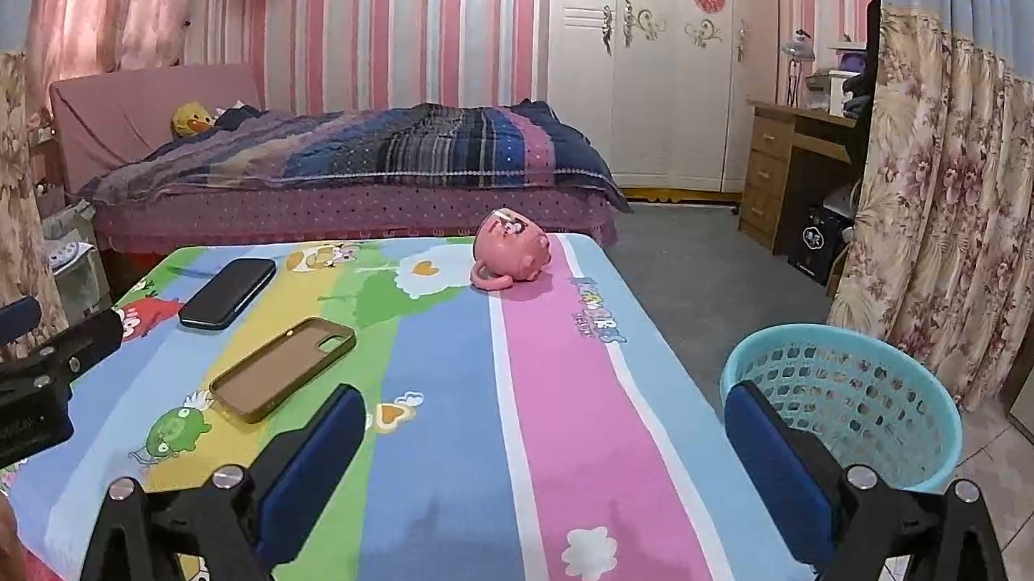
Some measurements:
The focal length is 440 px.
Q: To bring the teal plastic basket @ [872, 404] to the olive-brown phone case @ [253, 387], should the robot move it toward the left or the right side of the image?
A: left
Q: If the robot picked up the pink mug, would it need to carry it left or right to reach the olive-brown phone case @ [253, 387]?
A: left
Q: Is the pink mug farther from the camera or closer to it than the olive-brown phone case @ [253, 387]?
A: farther
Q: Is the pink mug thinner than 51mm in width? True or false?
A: False
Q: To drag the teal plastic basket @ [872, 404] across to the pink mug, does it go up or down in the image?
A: up
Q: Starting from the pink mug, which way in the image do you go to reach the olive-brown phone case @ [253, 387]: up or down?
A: down
